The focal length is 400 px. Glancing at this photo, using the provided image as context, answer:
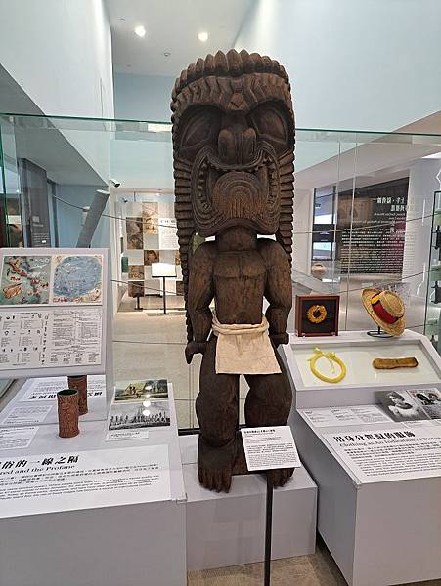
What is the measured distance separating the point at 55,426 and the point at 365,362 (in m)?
1.48

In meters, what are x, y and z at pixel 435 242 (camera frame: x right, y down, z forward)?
(1.46, -0.34, 2.72)

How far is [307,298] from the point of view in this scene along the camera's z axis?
208 cm

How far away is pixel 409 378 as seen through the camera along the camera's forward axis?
77.0 inches

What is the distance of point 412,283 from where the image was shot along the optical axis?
2801mm

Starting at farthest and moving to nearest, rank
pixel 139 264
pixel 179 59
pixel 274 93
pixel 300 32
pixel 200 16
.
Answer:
pixel 179 59, pixel 200 16, pixel 300 32, pixel 139 264, pixel 274 93

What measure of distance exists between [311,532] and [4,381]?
2.29 metres

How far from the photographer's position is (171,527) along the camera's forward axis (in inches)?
47.9

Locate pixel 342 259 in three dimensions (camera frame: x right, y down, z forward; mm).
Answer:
(811, -224, 2652)

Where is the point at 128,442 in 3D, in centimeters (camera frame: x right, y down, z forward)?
(-35, 58, 154)

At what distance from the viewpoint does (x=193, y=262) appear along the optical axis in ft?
4.78

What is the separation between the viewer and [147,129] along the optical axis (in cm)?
226

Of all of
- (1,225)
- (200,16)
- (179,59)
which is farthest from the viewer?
(179,59)

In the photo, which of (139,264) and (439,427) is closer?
(439,427)

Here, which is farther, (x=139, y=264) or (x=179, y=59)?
(x=179, y=59)

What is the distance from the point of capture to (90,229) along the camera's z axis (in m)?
2.20

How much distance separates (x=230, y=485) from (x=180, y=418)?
3.76ft

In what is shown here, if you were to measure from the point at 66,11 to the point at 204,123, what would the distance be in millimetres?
2569

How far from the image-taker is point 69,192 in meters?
3.55

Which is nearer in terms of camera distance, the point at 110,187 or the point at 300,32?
the point at 110,187

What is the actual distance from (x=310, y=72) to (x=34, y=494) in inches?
176

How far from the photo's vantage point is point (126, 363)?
324 centimetres

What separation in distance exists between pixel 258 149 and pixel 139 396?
1284 millimetres
